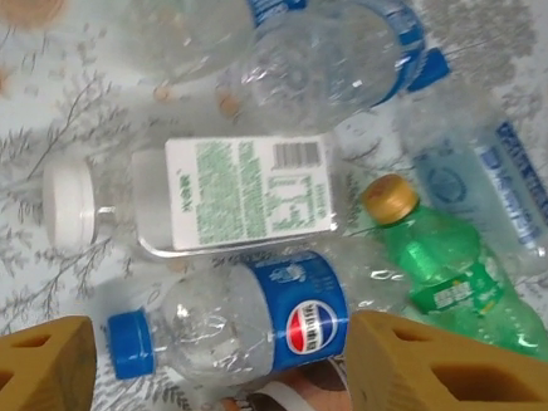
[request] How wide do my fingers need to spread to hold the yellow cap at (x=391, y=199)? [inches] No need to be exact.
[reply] 1 inch
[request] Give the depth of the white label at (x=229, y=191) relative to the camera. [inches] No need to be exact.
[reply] 10 inches
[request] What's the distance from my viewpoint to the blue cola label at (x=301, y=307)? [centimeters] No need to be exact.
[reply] 23 centimeters
